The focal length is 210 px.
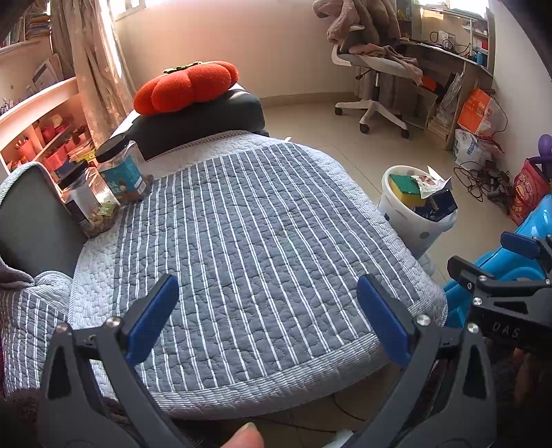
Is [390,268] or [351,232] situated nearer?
[390,268]

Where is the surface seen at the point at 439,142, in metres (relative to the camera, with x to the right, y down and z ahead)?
(1.248, -0.536, 1.082)

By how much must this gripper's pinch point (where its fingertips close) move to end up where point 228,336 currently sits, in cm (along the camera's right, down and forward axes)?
(-5.0, 12.4, 11.7)

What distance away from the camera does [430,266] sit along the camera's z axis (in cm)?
42.0

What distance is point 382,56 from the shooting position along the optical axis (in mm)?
851

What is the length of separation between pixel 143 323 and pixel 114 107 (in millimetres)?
1507

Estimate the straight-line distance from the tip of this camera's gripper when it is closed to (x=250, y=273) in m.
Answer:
0.190

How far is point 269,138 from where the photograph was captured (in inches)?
23.09

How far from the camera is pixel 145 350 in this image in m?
0.067

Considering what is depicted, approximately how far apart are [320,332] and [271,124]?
4.307ft

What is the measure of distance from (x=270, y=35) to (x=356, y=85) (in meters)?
0.900

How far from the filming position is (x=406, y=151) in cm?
101.9

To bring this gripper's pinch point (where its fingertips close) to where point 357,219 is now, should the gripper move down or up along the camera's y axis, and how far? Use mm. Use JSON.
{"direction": "up", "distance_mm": 29}

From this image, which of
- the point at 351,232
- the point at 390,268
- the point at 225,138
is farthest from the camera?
the point at 225,138

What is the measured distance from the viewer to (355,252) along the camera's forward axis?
12.51 inches

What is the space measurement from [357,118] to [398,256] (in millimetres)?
1390

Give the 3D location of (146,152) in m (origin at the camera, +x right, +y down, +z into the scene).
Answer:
(-0.389, -0.209, 0.590)

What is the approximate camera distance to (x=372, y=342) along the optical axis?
0.728ft

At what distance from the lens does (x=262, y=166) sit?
0.493 m

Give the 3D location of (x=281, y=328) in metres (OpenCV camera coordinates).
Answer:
(0.019, 0.147, 0.250)

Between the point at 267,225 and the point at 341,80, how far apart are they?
5.978 feet

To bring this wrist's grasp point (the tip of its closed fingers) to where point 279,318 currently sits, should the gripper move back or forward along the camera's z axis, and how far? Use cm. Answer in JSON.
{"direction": "forward", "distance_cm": 13.2}

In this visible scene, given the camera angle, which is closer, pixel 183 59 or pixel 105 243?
pixel 105 243

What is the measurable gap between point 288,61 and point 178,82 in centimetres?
129.1

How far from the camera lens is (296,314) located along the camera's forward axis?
0.262 meters

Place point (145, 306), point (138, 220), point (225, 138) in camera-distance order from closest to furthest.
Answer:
1. point (145, 306)
2. point (138, 220)
3. point (225, 138)

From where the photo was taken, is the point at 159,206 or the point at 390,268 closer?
the point at 390,268
